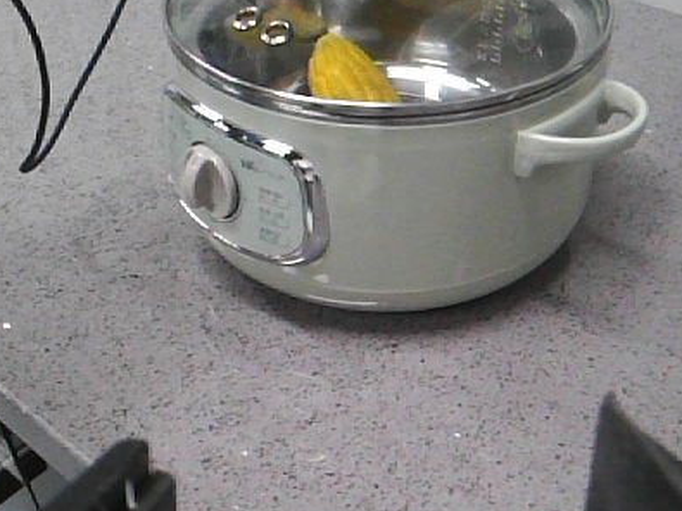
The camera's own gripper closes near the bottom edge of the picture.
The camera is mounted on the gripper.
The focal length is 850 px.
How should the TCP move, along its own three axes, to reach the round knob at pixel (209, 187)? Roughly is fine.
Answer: Left by 8 cm; down by 4 cm; forward by 31 cm.
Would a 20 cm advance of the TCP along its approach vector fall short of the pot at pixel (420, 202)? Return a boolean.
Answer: True
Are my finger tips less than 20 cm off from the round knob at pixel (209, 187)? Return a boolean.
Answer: False
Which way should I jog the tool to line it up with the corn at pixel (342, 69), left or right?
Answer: Left.
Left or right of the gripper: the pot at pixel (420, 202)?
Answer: Right.
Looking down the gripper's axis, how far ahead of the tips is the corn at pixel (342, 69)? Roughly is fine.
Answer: 41 cm.
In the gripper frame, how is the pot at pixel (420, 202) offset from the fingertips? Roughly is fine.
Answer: Right by 2 cm; down by 4 cm; forward by 29 cm.
